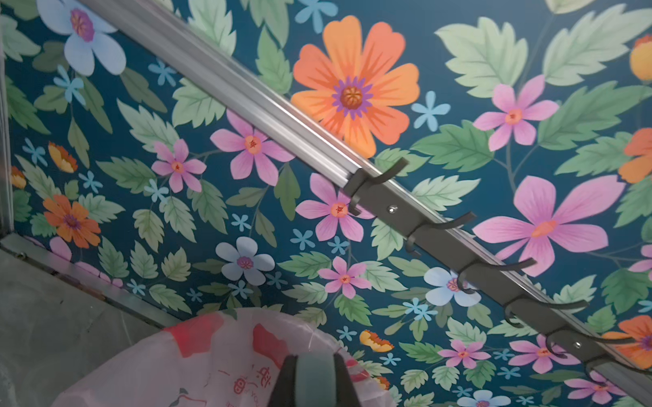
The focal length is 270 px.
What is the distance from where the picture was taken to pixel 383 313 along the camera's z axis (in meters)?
0.42

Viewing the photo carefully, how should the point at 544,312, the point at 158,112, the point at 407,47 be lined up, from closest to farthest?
the point at 407,47 → the point at 158,112 → the point at 544,312

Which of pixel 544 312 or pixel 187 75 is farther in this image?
pixel 544 312

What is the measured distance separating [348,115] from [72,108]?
1.031 ft

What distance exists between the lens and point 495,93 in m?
0.25

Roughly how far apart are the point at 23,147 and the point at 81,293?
0.20m

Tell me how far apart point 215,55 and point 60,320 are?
1.308 feet

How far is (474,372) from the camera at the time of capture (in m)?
0.47

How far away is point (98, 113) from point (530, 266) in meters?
0.54

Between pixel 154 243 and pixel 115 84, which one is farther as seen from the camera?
pixel 154 243

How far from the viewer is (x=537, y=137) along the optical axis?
0.869ft

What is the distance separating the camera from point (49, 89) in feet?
0.97

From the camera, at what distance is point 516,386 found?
476 mm

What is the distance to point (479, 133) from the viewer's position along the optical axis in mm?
269

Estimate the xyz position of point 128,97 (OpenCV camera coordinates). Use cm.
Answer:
(-21.5, -10.8, 29.1)

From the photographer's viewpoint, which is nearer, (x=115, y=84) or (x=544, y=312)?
(x=115, y=84)

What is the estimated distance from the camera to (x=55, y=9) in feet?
0.84

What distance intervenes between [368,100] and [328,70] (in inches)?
1.81

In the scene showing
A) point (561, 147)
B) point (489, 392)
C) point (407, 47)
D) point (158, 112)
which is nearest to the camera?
point (407, 47)

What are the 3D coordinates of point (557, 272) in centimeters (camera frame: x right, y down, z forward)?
(28.5, 8.0, 34.1)

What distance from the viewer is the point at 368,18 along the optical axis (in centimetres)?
23.3

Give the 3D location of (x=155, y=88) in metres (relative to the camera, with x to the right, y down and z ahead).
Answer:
(-0.180, -0.113, 0.284)

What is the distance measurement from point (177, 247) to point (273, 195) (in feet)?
0.59
